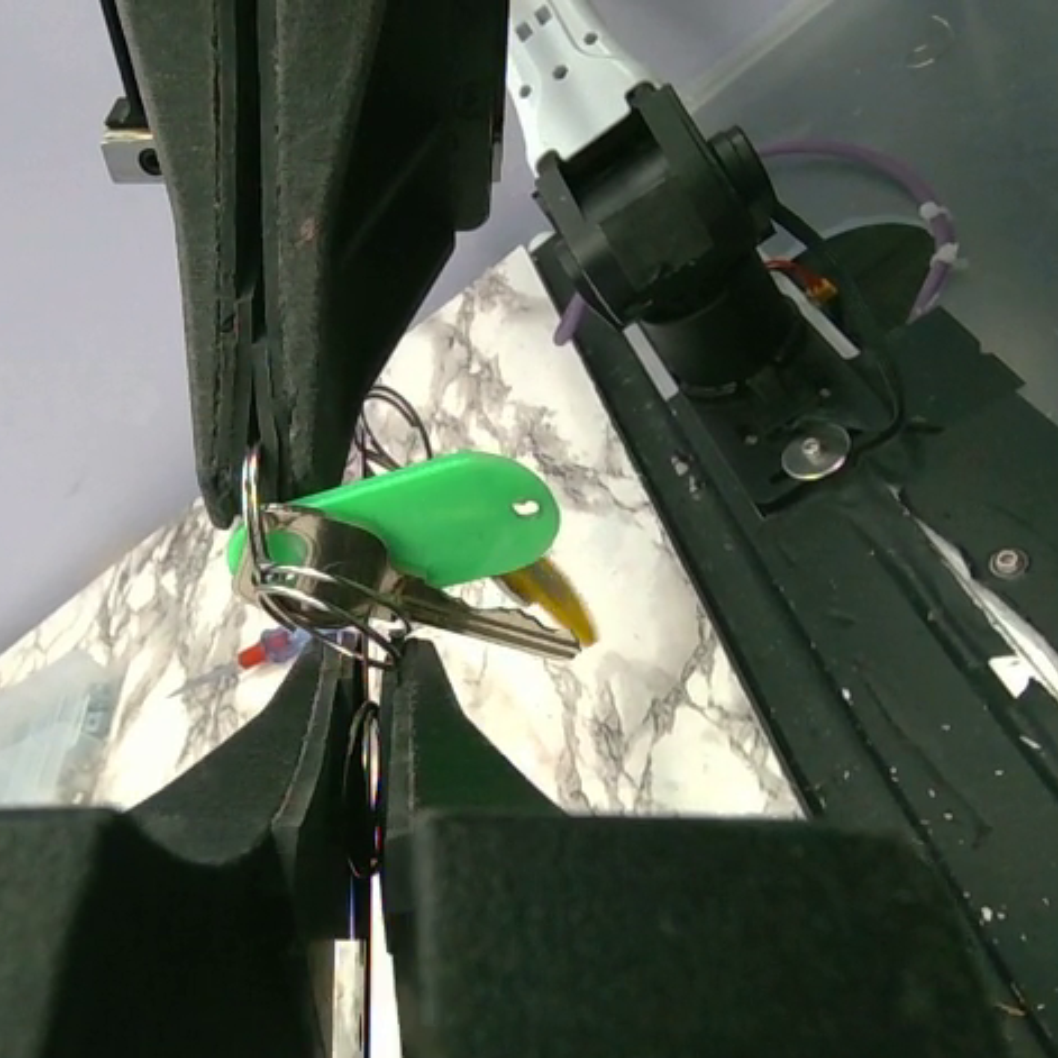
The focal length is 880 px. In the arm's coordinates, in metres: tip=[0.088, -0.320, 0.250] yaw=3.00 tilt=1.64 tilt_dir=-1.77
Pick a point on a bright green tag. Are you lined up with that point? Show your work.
Bright green tag: at (461, 517)
Where the gripper would land if lowered straight down: (868, 1009)
Error right in the picture ≈ 0.033 m (measured in the arm's xy plane; from this camera angle, the point appears left of the landing spot)
Error up in the picture ≈ -0.003 m
Picture right, in the arm's axes = (cos(yaw), sin(yaw)) = (cos(3.00), sin(3.00)) = (-0.990, 0.141)
Picture up, in the arm's axes = (-sin(yaw), cos(yaw)) = (-0.141, -0.990)
Move = error right × picture right + error up × picture up = 0.033 × (-0.990, 0.141) + (-0.003) × (-0.141, -0.990) = (-0.032, 0.008) m
Target = tip + move = (0.088, -0.320) + (-0.032, 0.008) = (0.056, -0.312) m
Length of the move = √((-0.032)² + 0.008²) = 0.033 m
Lined up (within 0.02 m)? 0.033 ≥ 0.02, so no
